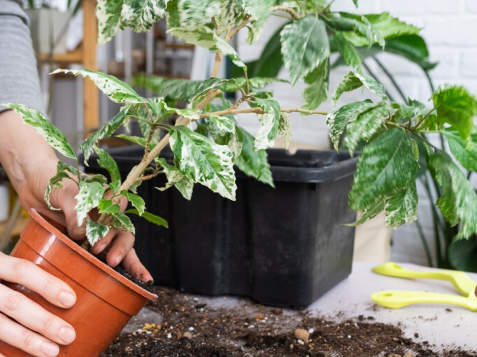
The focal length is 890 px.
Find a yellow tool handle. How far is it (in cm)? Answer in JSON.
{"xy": [423, 298], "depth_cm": 106.8}
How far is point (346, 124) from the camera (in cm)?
83.3
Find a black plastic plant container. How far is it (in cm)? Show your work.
Position in the image: (252, 230)
Endpoints: (136, 232), (354, 227)
Span in the image = √((354 − 136)² + (232 − 227)²) = 218 px
True span ≈ 26.8 cm
Depth = focal length × true span ÷ span in the image = 890 × 26.8 ÷ 218 = 109.4 cm
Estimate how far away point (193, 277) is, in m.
1.121
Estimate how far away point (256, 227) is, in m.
1.071
